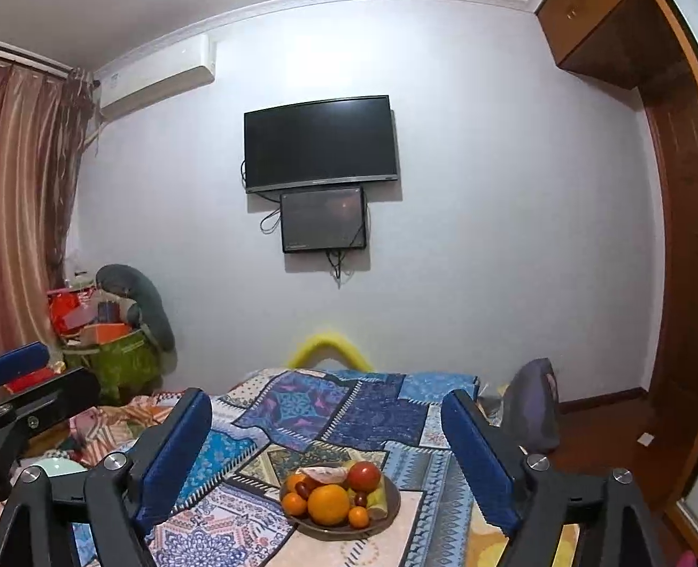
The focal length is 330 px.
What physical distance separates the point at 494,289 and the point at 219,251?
4.610 feet

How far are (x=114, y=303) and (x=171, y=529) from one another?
152.2 centimetres

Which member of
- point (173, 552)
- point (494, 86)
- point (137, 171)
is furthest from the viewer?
point (137, 171)

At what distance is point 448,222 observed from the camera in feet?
4.94

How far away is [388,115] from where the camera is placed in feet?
4.65

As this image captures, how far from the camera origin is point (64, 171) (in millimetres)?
1435

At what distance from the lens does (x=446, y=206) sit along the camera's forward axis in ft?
4.93

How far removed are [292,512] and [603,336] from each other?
1906 millimetres

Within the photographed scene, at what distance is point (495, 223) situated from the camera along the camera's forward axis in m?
1.48

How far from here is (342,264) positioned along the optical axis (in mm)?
1578

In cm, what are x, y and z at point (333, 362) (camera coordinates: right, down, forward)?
(-7.4, 39.3, 161.4)

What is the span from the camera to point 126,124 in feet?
5.25

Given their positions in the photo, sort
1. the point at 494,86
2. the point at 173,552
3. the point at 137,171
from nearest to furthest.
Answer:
1. the point at 173,552
2. the point at 494,86
3. the point at 137,171

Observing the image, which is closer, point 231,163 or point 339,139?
point 339,139

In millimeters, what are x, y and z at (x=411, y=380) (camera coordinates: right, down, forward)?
(166, 250, 825)

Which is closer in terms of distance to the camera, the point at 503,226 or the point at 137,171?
the point at 503,226

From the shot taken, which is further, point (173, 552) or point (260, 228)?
point (260, 228)

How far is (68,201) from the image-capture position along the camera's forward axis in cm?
155.0

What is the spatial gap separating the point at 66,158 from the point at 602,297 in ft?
10.98

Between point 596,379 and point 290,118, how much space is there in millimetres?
2224

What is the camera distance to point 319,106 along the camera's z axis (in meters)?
1.44

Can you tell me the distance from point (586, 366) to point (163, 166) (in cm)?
269.1

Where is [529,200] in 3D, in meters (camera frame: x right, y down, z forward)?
(0.915, -0.432, 1.455)
